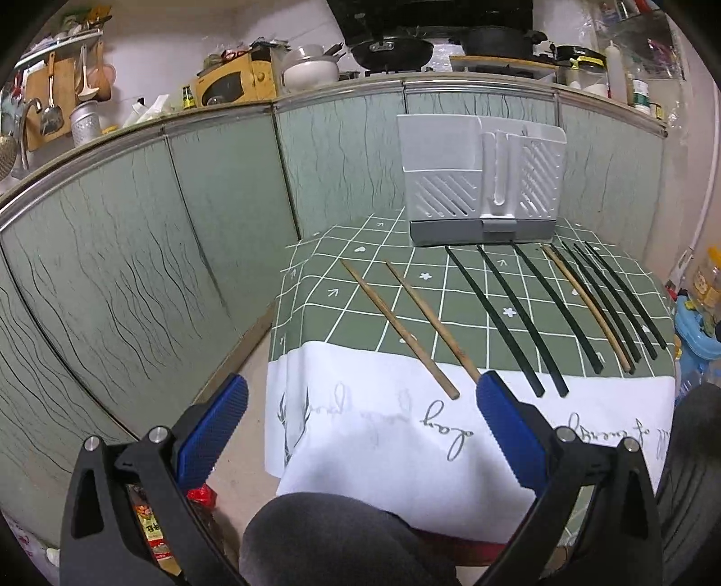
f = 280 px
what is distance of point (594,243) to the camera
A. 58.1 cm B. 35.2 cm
B

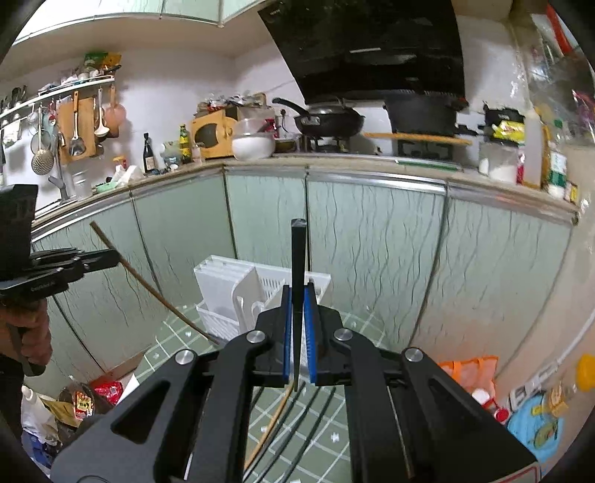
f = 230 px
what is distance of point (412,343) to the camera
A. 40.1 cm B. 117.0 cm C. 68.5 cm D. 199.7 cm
C

